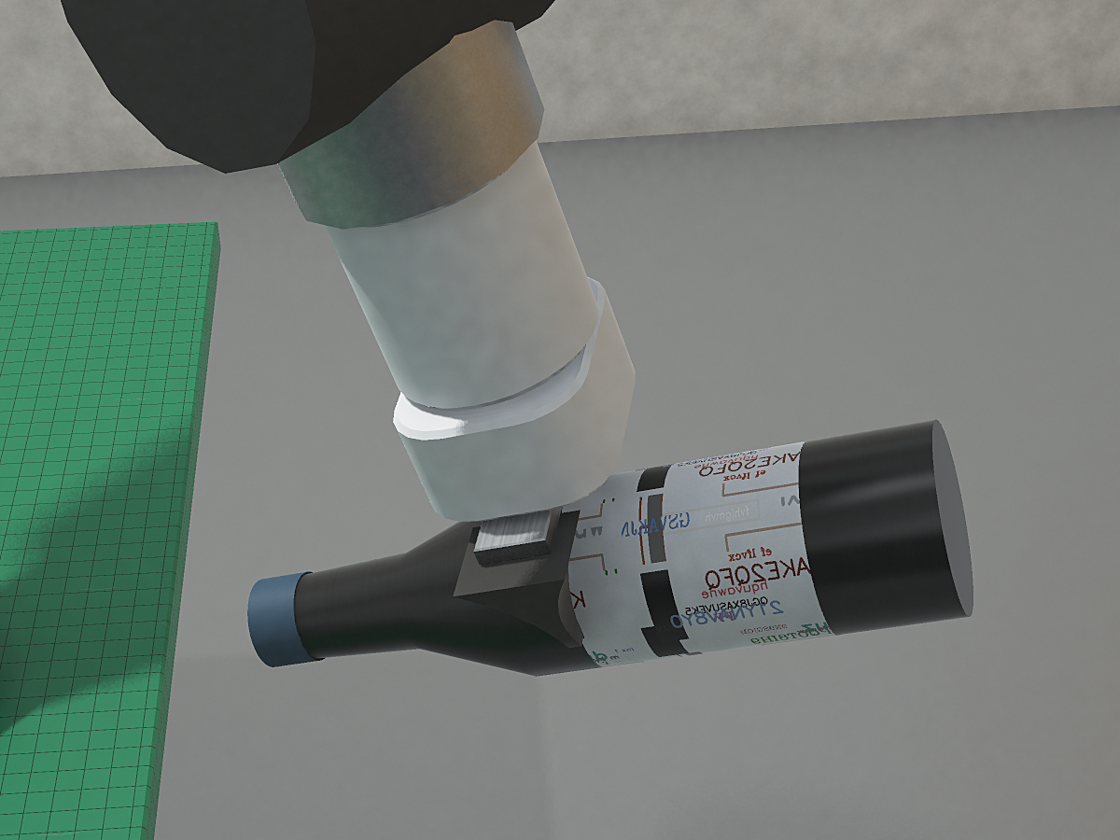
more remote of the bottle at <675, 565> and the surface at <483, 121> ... the bottle at <675, 565>
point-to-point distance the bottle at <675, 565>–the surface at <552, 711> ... 1.66 metres
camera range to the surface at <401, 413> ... 0.56 metres
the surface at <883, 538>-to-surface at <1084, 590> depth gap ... 1.82 metres
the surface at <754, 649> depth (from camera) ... 2.29 metres
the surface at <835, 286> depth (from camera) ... 2.91 metres
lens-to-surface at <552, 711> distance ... 2.21 metres
